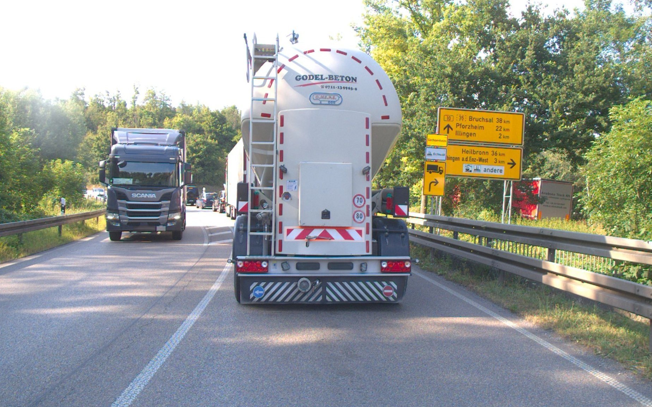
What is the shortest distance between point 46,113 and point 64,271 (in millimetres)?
40308

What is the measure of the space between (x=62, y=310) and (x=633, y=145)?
1393cm

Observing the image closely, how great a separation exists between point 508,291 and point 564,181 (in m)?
35.2

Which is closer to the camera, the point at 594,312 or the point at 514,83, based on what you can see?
the point at 594,312

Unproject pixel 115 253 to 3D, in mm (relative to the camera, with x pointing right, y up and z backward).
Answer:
(-5631, -1285, -15288)

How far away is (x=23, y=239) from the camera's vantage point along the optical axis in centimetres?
1553

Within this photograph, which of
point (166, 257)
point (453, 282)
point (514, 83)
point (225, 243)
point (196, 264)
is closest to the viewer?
point (453, 282)

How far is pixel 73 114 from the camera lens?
48.4m

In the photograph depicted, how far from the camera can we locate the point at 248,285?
7704 millimetres

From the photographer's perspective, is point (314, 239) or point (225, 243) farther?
point (225, 243)

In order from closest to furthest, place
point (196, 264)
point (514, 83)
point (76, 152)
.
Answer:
1. point (196, 264)
2. point (514, 83)
3. point (76, 152)

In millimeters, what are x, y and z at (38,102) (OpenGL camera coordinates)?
(-23299, 7782, -46278)

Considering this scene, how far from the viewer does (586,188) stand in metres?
16.1

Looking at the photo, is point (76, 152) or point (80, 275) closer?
point (80, 275)

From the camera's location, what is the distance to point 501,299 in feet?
28.2

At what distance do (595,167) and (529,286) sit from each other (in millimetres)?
8044

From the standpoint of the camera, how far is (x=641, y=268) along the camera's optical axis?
7957 millimetres

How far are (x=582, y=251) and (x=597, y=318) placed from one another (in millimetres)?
1537

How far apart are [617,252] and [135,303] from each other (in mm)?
6921

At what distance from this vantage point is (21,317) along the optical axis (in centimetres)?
720

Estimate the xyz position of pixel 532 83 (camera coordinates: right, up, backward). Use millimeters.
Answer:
(9392, 5229, -25690)

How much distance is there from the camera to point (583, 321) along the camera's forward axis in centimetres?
705

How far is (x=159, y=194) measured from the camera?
63.9 feet
